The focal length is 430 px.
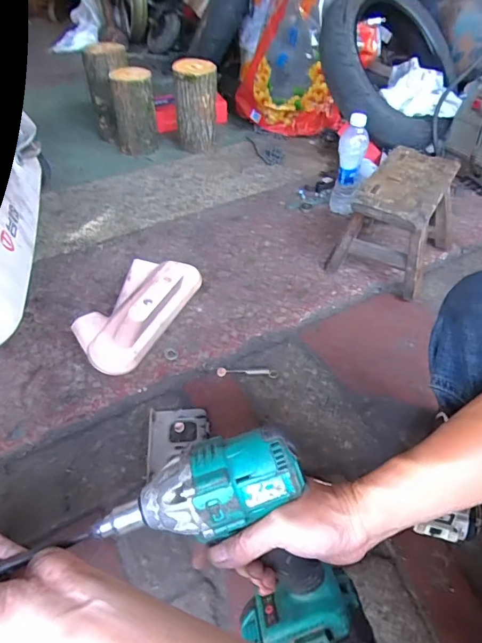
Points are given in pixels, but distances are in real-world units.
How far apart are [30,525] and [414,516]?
48.5cm

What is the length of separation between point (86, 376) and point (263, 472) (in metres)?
0.49

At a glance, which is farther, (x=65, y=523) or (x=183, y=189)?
(x=183, y=189)

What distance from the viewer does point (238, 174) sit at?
120.8cm

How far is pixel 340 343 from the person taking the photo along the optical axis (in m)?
0.79

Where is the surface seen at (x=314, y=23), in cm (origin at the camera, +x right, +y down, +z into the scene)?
(19.6, -79.1, 113.5)

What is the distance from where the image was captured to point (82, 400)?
682mm

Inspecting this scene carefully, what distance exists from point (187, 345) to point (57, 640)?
1.740 ft

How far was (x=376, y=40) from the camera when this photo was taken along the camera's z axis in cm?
124.2

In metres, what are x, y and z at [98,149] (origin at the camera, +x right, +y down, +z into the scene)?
(-0.444, -0.536, 1.334)

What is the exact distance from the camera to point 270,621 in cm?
36.4

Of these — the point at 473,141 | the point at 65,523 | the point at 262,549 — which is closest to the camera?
the point at 262,549

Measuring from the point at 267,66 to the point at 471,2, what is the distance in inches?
25.22

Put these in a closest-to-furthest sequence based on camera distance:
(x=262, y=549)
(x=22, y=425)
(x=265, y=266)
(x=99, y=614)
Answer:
(x=99, y=614) < (x=262, y=549) < (x=22, y=425) < (x=265, y=266)

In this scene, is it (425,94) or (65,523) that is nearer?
(65,523)

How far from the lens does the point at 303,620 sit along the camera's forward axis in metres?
0.36

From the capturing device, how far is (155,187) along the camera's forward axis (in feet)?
3.80

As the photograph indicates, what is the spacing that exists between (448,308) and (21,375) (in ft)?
2.16

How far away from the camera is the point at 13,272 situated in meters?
0.57

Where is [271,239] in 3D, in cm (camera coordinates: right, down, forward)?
(7.1, -18.9, 98.7)

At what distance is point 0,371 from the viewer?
73.1 cm

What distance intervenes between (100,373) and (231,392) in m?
0.22

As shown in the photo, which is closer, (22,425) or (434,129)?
(22,425)
